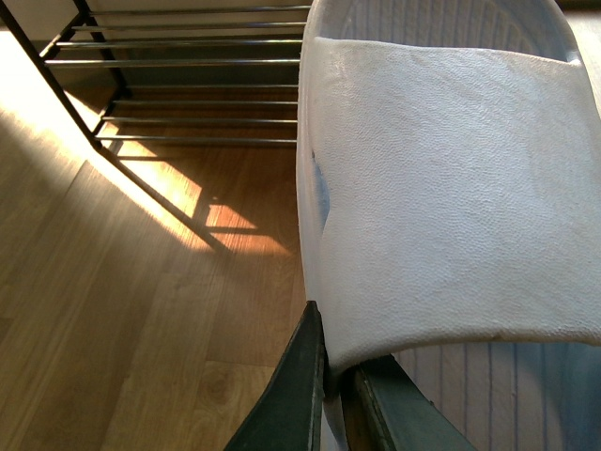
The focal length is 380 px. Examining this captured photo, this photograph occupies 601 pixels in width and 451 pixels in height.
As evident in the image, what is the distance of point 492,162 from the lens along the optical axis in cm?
7.9

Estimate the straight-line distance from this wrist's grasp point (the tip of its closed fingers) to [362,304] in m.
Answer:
0.03

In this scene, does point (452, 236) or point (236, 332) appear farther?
point (236, 332)

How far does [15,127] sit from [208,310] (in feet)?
2.38

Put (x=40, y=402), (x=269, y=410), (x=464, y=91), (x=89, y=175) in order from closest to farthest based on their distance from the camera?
1. (x=269, y=410)
2. (x=464, y=91)
3. (x=40, y=402)
4. (x=89, y=175)

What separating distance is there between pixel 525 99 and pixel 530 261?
0.04m

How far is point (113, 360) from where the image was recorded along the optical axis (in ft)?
1.80

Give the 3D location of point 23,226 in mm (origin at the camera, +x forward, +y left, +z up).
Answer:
(704, 526, 6)

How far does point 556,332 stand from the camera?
64mm

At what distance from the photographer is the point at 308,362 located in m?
0.07

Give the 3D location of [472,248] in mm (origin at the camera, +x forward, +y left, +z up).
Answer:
(70, -32, -3)

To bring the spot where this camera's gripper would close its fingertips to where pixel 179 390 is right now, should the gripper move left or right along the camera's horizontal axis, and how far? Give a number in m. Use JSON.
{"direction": "left", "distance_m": 0.176}

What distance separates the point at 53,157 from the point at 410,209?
0.94 meters

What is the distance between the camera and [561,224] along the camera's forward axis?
0.242 feet

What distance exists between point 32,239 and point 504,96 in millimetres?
811

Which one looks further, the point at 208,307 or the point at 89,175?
the point at 89,175

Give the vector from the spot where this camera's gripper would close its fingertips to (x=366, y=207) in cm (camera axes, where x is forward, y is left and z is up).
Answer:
(-2.4, -0.6, 2.7)

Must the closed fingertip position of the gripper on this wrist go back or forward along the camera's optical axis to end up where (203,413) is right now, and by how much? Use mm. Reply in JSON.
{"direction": "forward", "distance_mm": 398}

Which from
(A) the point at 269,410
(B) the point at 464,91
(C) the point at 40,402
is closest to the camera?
(A) the point at 269,410

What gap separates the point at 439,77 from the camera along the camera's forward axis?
0.09 metres

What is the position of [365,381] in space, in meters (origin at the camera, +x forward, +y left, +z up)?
(0.065, -0.011, -0.026)

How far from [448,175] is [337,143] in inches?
1.00

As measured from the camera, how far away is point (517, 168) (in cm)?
7.9

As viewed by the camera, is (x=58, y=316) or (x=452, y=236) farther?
(x=58, y=316)

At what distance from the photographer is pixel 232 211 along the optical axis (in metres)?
0.69

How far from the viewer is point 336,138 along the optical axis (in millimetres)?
87
